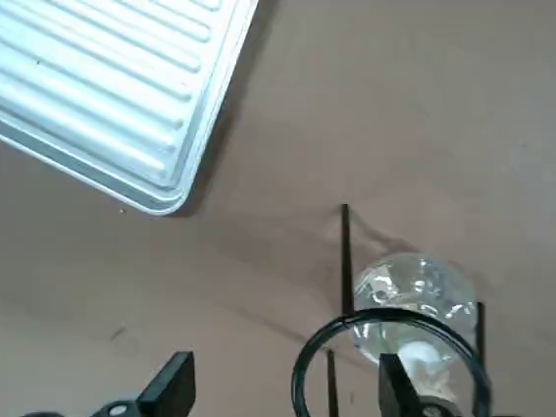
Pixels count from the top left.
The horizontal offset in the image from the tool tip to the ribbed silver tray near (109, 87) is 13.7 centimetres to the left.
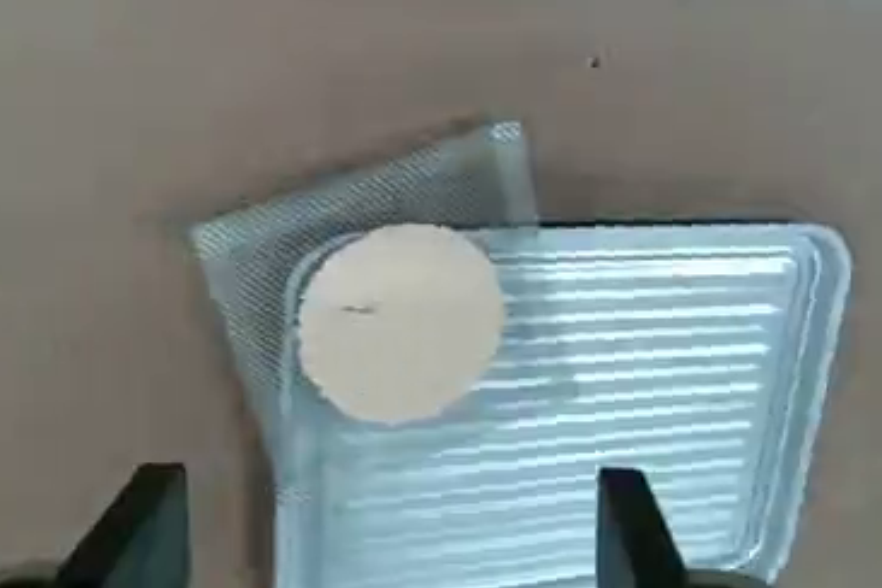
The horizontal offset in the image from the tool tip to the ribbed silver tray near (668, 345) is 10.4 centimetres to the right.
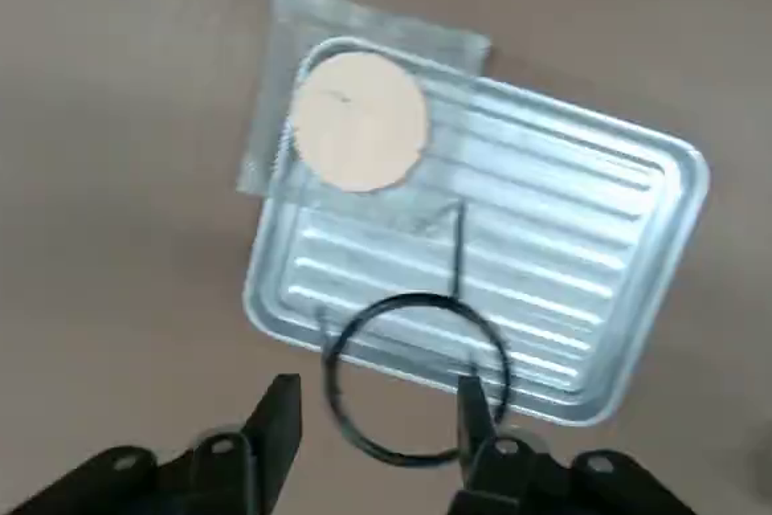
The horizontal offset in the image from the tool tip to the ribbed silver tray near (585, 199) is 11.9 centimetres to the right.
